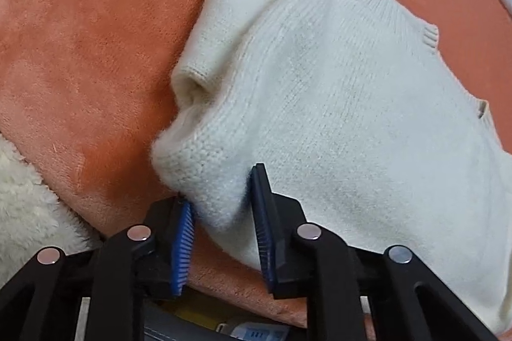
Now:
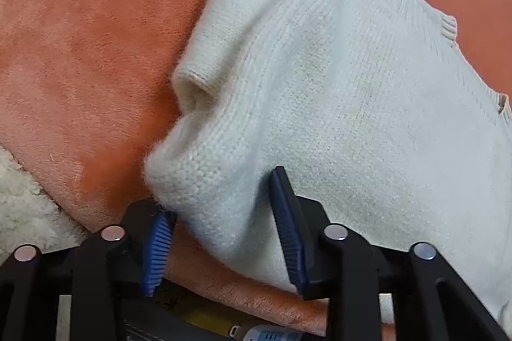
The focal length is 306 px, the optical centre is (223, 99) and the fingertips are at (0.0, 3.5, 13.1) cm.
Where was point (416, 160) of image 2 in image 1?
[397, 158]
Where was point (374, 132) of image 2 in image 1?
[357, 129]
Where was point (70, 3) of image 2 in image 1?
[74, 2]
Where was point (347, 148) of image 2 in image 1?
[333, 143]
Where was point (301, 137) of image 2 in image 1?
[290, 132]
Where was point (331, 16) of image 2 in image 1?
[319, 22]
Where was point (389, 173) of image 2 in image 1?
[371, 168]
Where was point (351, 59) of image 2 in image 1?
[336, 63]
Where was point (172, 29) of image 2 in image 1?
[170, 30]
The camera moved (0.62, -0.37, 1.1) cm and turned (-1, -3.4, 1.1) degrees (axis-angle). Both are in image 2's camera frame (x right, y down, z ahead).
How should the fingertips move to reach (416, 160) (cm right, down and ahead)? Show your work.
In image 1: (397, 158)
Lens distortion: too large to triangulate
Depth: about 15.8 cm
Right of the camera: about 11.9 cm
Down from the camera: about 3.8 cm
From the fingertips = (right, down, depth) - fingertips = (11.9, 3.8, 15.8) - (0.0, 3.5, 13.1) = (11.9, 0.3, 2.7) cm
Would closing now pinch that exact spot? no
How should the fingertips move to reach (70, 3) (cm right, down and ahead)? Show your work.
In image 1: (74, 2)
Lens distortion: large, but it mostly cancels out here
Corrected for the turn = (74, 2) rotated by (1, 3.4, -1.1) degrees = (93, 1)
Parallax in x = 93 - 70 = 23 px
Pixels from centre = 93 - 223 = -130 px
Depth = (focal length * move right - pixels from centre * move ahead) / parallax = (306 * 0.62 - (-130) * 1.1) / 23 = (189.72 - (-143)) / 23 = 332.72 / 23 = 14.5 cm
Right of the camera: about -8.3 cm
Down from the camera: about -5.2 cm
From the fingertips = (right, down, depth) - fingertips = (-8.3, -5.2, 14.5) - (0.0, 3.5, 13.1) = (-8.3, -8.7, 1.4) cm
Would closing now pinch that exact spot? no
